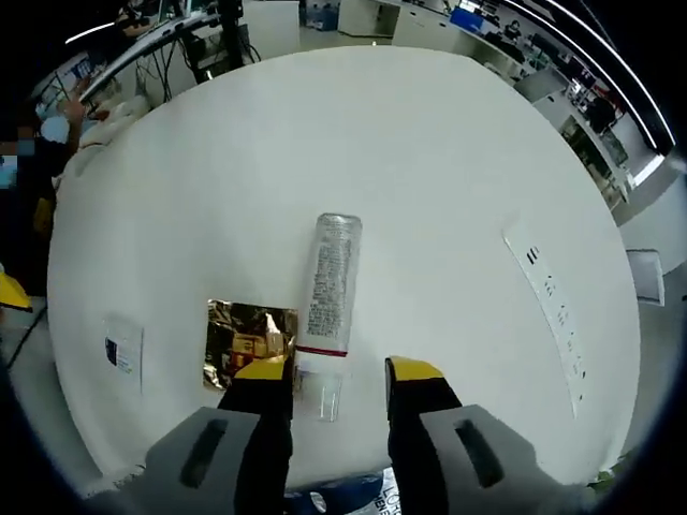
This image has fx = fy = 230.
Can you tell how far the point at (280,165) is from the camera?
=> approx. 7.2 inches
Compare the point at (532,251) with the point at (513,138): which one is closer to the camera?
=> the point at (532,251)
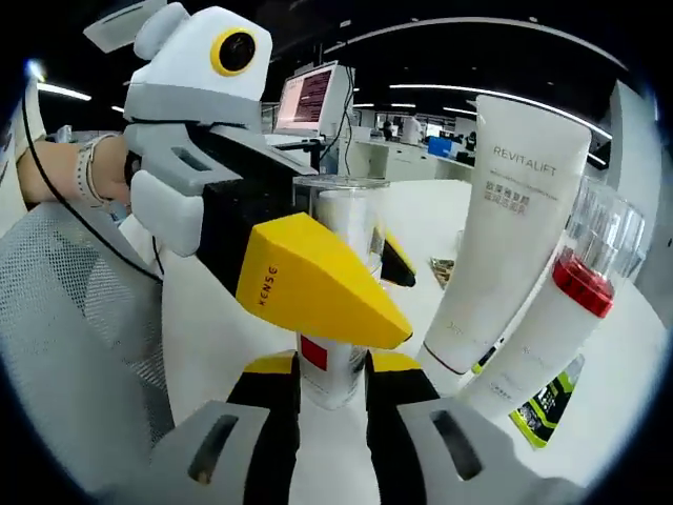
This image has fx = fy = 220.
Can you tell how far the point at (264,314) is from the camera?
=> approx. 2.2 inches
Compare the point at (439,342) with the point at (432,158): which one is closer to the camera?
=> the point at (439,342)
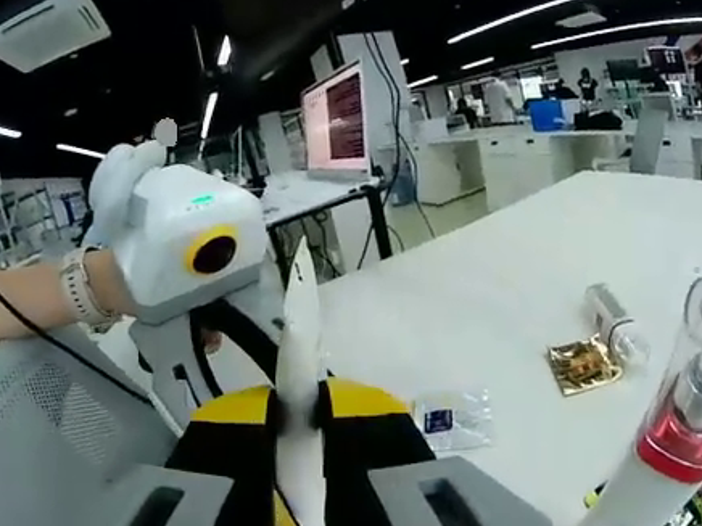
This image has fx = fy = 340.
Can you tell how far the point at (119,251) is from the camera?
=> approx. 5.3 inches
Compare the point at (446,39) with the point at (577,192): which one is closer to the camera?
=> the point at (577,192)
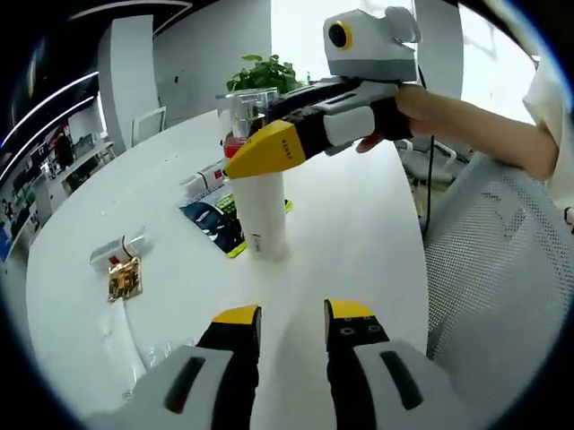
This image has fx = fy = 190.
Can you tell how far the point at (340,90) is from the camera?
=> approx. 5.7 inches
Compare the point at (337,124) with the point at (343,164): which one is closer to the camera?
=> the point at (337,124)
